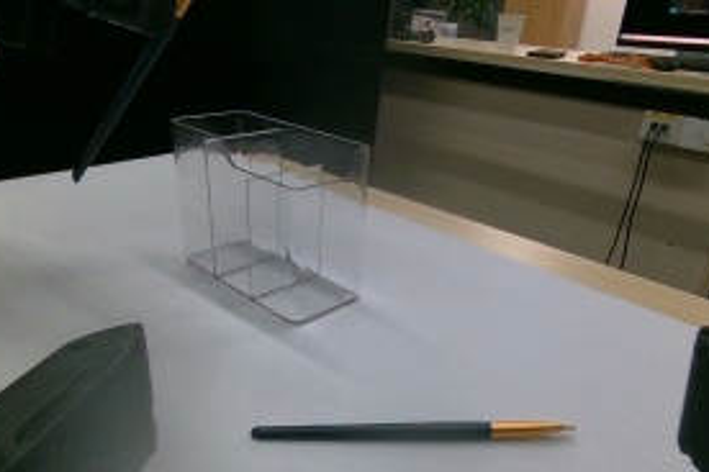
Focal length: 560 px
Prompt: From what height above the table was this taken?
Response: 17.9 centimetres.

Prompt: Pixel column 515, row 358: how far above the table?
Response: 0.0 centimetres.

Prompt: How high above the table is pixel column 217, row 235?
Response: 3.6 centimetres.

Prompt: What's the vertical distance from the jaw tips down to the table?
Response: 11.8 centimetres.

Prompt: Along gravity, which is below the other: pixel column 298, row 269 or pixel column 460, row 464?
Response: Pixel column 460, row 464.

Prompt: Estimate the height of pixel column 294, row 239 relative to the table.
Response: 5.4 centimetres.

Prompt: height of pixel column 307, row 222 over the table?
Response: 6.2 centimetres.

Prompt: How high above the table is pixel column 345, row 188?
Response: 7.8 centimetres.

